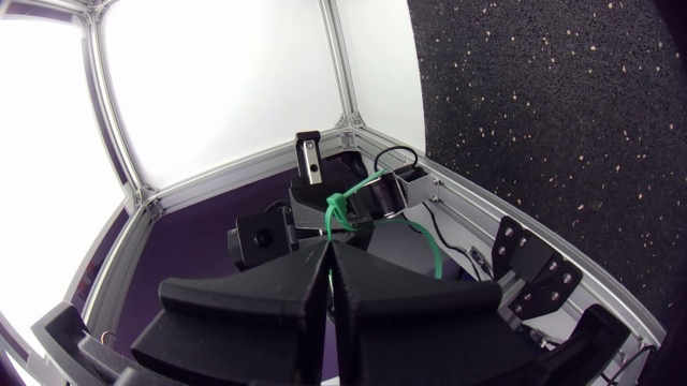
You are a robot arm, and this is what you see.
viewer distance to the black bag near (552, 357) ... no black bag visible
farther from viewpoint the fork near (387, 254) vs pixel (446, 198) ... no fork in this image
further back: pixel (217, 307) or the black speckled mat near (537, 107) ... the black speckled mat near (537, 107)
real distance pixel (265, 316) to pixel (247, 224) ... 17.7 cm
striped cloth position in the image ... striped cloth not found
